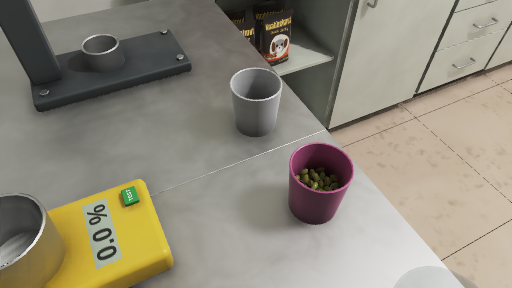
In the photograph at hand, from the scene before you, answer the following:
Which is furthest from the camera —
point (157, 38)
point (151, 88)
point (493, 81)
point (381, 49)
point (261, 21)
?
point (493, 81)

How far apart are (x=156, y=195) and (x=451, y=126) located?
1.70 m

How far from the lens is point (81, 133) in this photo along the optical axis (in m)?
0.53

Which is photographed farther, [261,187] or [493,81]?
[493,81]

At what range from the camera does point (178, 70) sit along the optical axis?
2.036 ft

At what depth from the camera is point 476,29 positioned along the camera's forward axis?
1.62 meters

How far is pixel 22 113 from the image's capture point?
55.7cm

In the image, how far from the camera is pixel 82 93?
567mm

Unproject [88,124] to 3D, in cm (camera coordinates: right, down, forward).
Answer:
(-25.0, -2.9, 54.5)

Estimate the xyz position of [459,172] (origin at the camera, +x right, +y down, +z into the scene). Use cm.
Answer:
(88.0, 12.3, 157.9)

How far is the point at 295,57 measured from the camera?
1354 mm

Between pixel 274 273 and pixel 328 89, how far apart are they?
1.17 metres

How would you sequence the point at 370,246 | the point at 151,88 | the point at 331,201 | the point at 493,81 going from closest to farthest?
1. the point at 331,201
2. the point at 370,246
3. the point at 151,88
4. the point at 493,81

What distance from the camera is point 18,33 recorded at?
505 millimetres

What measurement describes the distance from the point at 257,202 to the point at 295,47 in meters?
1.05

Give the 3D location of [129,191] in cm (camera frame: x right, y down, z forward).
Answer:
(-14.3, 5.4, 41.1)

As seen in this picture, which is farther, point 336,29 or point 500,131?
point 500,131

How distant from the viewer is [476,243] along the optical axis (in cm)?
135.7

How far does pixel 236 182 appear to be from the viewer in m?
0.48

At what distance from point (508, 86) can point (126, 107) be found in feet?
6.99

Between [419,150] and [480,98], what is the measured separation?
0.57 meters

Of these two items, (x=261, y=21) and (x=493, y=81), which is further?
(x=493, y=81)

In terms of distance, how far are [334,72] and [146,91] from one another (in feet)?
3.12
